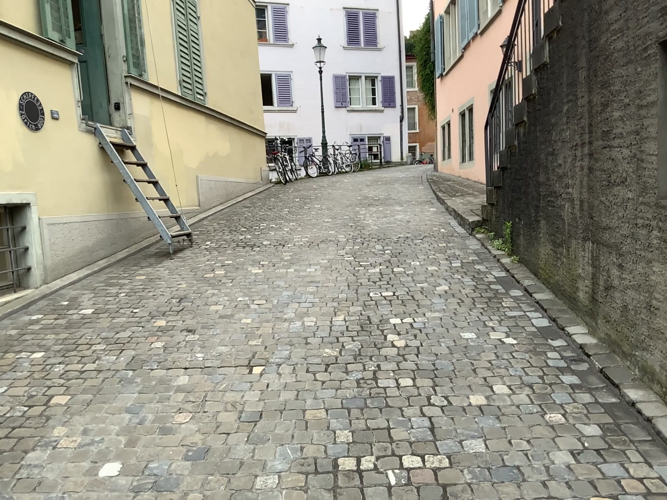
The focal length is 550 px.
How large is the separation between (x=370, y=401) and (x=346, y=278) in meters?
2.15

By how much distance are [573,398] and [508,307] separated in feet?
4.41

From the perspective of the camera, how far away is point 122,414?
9.07 feet

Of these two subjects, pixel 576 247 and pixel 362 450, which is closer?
pixel 362 450

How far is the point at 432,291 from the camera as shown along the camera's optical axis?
451 centimetres

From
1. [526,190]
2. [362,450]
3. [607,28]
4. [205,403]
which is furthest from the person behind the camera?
[526,190]

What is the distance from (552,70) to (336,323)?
2.38 meters

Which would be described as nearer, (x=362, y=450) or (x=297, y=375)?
(x=362, y=450)

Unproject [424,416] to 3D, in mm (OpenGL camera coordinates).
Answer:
(466, -802, -2670)

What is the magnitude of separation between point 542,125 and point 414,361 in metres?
2.20

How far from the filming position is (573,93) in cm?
361

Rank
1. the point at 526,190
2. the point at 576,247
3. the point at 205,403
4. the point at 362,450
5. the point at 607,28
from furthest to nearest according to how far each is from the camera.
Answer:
the point at 526,190
the point at 576,247
the point at 607,28
the point at 205,403
the point at 362,450

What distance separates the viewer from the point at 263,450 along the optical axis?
7.96ft

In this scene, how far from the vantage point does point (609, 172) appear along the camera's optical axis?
3117mm

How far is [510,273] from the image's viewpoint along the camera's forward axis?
16.0ft

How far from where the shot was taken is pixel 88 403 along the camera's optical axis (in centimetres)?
288

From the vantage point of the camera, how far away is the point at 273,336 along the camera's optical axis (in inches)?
146

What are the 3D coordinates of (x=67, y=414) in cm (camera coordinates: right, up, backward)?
(-130, -82, -277)

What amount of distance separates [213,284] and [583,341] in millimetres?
3011

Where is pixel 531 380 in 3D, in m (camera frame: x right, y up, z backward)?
(1.10, -0.70, -3.00)

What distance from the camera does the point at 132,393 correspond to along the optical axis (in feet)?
9.78

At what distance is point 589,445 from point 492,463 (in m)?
0.48
